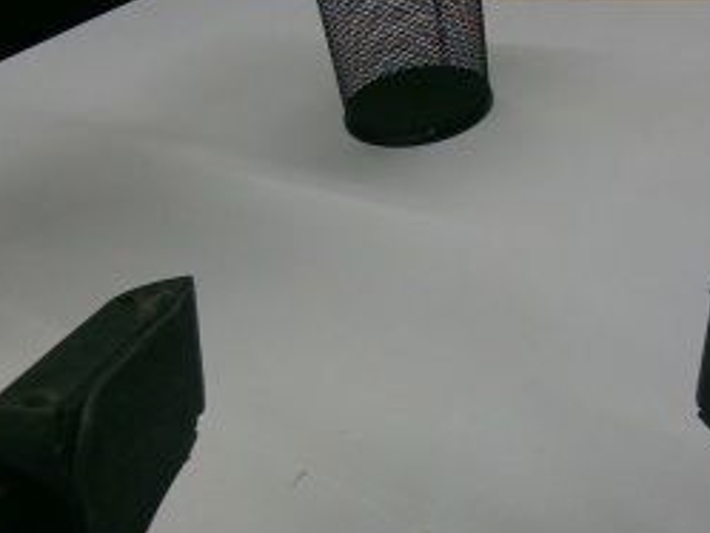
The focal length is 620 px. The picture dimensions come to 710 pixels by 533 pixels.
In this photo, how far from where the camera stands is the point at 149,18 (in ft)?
1.952

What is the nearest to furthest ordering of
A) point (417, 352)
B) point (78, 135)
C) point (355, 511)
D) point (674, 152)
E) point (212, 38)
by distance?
point (355, 511) < point (417, 352) < point (674, 152) < point (78, 135) < point (212, 38)

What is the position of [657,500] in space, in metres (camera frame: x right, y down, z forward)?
(0.078, 0.060, 0.154)

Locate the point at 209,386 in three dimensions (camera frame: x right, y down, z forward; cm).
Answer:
(-5.1, 4.2, 22.1)

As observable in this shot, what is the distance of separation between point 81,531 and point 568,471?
0.447 ft

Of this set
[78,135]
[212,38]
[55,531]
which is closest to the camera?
[55,531]

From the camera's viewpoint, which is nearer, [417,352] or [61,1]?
[417,352]

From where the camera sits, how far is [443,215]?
26.6cm

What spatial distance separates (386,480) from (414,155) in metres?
0.177

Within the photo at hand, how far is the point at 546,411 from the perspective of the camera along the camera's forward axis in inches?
7.15

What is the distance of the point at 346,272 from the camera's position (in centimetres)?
25.1

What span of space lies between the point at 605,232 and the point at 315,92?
221mm

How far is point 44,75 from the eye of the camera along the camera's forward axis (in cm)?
52.9

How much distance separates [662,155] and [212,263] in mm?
203

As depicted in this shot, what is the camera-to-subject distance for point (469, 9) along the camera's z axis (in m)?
0.288

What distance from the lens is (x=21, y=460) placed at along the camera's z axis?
0.063m

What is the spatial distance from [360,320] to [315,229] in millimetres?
65

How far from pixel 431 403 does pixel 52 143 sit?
1.101 feet

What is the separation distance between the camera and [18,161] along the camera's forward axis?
1.329 feet

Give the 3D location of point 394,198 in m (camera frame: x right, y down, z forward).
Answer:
(0.019, -0.031, 0.284)

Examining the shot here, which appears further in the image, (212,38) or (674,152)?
(212,38)

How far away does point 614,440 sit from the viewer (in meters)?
0.169

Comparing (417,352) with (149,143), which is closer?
(417,352)
